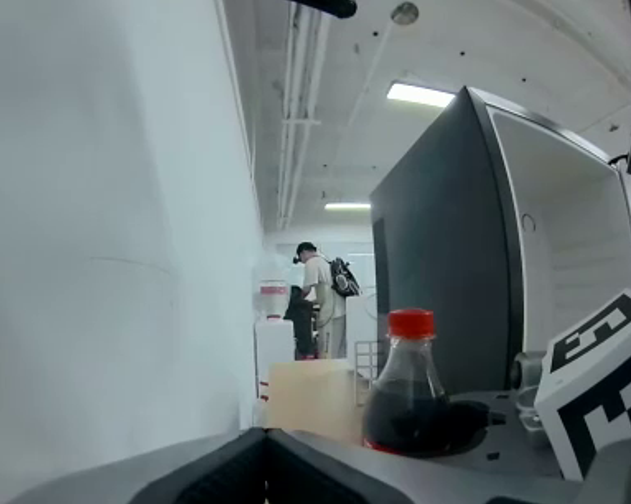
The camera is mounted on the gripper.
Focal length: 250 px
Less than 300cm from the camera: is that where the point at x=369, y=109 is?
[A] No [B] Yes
B
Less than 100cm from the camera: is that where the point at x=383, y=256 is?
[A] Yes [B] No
A
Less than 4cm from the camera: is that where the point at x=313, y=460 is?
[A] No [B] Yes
A
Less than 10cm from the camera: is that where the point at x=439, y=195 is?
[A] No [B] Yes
A
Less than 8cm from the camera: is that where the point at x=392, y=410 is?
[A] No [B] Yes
A
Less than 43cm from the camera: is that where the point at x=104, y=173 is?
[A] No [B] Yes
B
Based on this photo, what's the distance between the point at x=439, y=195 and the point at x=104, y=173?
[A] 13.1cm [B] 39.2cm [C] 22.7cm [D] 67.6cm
B
